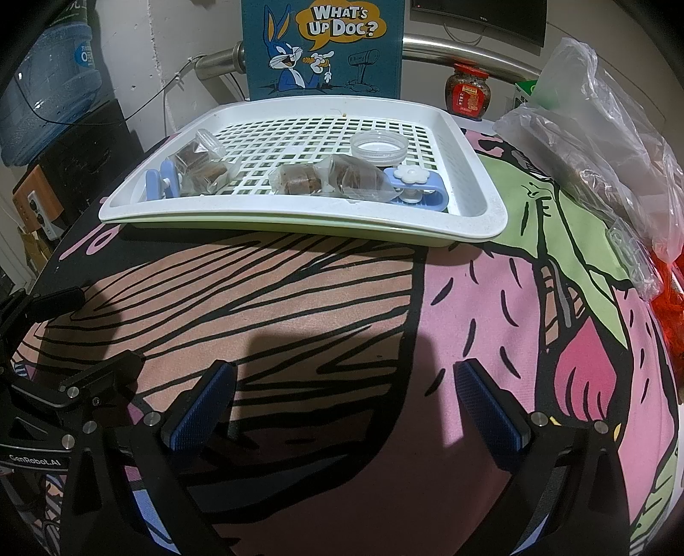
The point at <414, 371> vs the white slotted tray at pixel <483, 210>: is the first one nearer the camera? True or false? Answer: True.
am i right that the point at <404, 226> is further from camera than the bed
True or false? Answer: Not in this picture.
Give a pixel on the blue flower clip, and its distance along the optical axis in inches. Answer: <413, 182>, 5.6 inches
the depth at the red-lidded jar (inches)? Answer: 12.3 inches.
